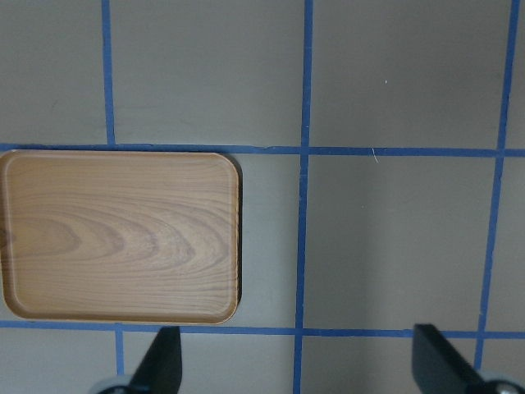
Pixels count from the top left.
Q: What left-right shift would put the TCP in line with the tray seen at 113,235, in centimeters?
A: left 20.7
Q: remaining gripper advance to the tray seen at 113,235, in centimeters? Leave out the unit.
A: 32.8
